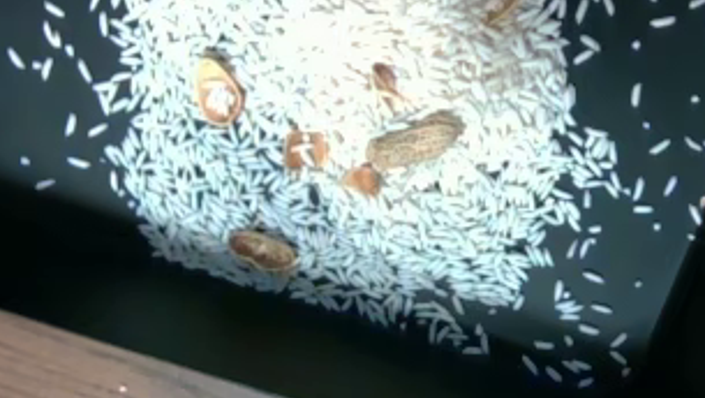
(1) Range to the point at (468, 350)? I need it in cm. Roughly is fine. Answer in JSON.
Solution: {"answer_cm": 23}
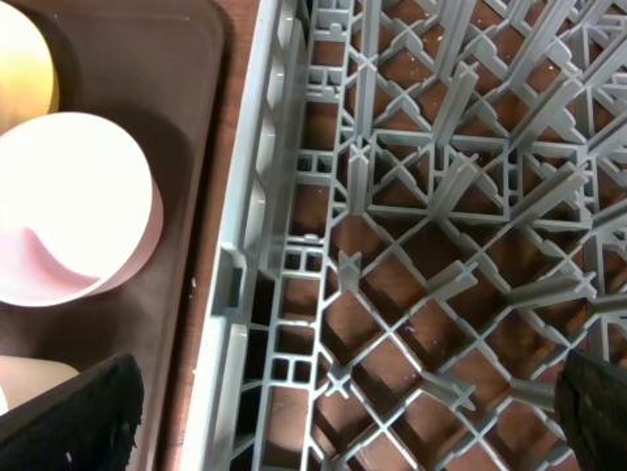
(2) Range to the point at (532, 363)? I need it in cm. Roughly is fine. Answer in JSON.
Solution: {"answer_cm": 25}
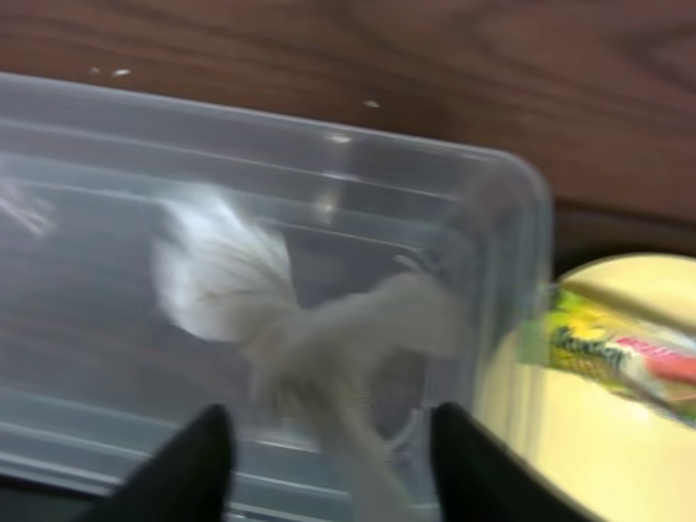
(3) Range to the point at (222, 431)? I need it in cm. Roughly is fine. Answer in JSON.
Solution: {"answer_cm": 9}
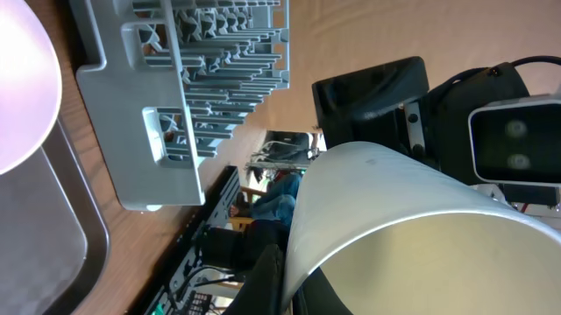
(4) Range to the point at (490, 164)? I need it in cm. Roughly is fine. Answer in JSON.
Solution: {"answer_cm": 15}
